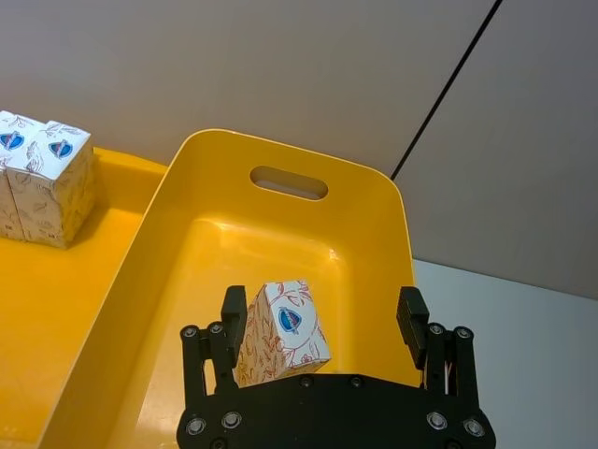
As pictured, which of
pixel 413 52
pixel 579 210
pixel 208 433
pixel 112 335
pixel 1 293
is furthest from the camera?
pixel 579 210

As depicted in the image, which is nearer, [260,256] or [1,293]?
[1,293]

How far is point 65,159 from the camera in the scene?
11.25 inches

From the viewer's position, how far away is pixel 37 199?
290 mm

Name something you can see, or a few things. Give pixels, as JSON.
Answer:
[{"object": "carton", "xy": [280, 333]}]

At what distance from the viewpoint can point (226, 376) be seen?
0.435ft

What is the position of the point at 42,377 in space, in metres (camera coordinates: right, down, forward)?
(-0.199, 0.118, 0.281)

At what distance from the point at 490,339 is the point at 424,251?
0.391 feet

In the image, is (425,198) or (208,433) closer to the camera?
(208,433)

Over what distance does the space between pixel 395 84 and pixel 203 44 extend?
15.3 cm

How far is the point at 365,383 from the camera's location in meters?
0.12

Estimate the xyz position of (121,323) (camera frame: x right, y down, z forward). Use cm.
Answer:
(-12.1, 6.6, 24.5)

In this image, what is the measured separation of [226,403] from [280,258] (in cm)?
29.1

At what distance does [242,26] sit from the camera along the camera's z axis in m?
0.27

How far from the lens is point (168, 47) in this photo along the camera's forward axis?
283 millimetres

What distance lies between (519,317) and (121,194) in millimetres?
467

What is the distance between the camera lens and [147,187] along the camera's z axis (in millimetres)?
358

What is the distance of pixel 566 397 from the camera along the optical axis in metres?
0.39
